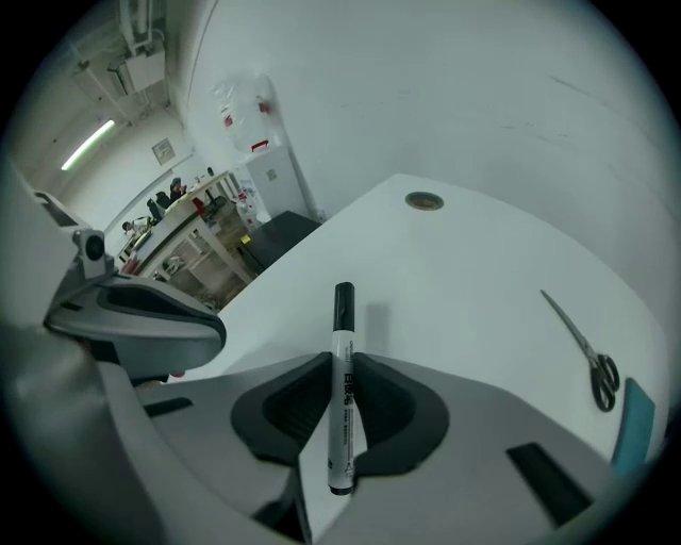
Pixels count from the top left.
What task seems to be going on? The gripper seems to be picking up or placing a marker.
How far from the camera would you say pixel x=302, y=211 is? Looks like 42.7 in.
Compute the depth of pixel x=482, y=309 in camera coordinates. Roughly 4.9 in.
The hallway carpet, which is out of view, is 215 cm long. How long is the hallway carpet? The hallway carpet is 215 cm long.
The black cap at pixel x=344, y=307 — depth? The depth is 4.8 in.
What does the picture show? A fisheye view shows a gripper holding a marker upright above a white table with scissors on it, with a cluttered room in the background.
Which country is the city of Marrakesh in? Marrakesh is in Morocco.
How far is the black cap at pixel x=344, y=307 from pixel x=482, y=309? Estimated: 5.3 in.
